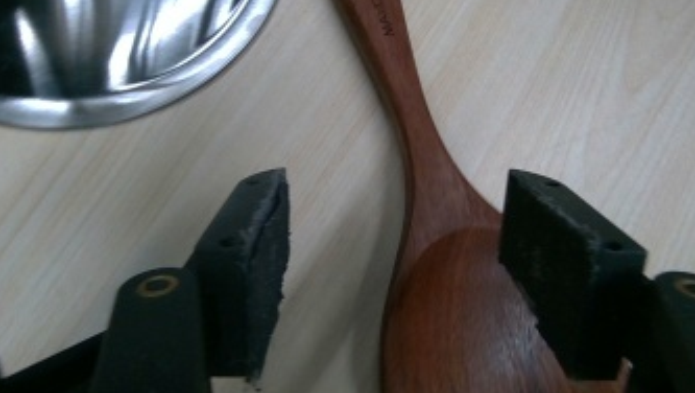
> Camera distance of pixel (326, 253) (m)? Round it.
Estimated at 0.15 metres.
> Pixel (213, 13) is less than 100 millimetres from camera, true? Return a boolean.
false
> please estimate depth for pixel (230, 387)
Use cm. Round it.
Roughly 14 centimetres from the viewpoint.
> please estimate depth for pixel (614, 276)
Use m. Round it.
Maybe 0.07 metres.
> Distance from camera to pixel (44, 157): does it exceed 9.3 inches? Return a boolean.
false
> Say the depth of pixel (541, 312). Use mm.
Around 85 millimetres.
